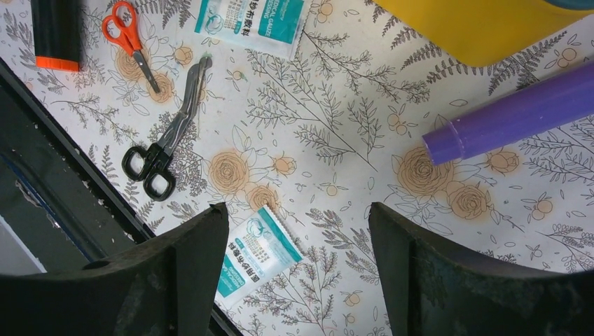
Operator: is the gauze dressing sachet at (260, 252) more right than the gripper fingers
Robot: No.
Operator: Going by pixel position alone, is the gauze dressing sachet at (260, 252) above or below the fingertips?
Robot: Below.
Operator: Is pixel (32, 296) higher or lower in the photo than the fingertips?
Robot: Lower.
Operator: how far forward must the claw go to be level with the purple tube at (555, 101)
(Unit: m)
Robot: 0.075 metres.
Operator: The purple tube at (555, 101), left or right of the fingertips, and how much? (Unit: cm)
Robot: 16.4 centimetres right.
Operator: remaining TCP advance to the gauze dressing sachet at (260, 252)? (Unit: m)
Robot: 0.041 metres.
